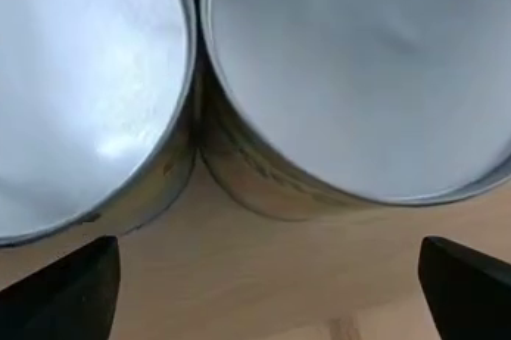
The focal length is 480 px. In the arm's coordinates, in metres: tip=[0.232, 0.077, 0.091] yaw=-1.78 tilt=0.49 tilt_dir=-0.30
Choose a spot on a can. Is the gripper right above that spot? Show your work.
Can: at (410, 0)
Where the gripper would land: (251, 248)
Gap right in the picture: about 0.022 m
Gap up in the picture: about 0.049 m
Picture right, in the arm's axes = (cos(yaw), sin(yaw)) = (cos(-1.78), sin(-1.78)) = (-0.208, -0.978)
Picture up, in the arm's axes = (-sin(yaw), cos(yaw)) = (0.978, -0.208)
Move = gap right * picture right + gap up * picture up = 0.022 * (-0.208, -0.978) + 0.049 * (0.978, -0.208) = (0.043, -0.032) m
New position = tip + move = (0.232, 0.077) + (0.043, -0.032) = (0.275, 0.045) m
Length of the move = sqrt(0.043^2 + (-0.032)^2) = 0.054 m
Lined up (within 0.02 m)? 0.054 >= 0.02, so no
